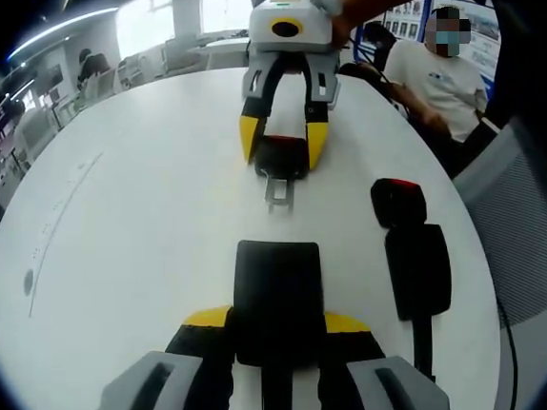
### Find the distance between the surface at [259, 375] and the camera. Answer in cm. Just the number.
9.3

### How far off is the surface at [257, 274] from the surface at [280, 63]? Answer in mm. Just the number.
213

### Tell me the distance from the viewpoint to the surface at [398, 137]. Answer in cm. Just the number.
28.0

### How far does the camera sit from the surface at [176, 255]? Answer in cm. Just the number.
14.5

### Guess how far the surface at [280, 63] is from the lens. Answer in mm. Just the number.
185

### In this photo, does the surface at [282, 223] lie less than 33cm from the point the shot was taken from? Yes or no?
Yes.

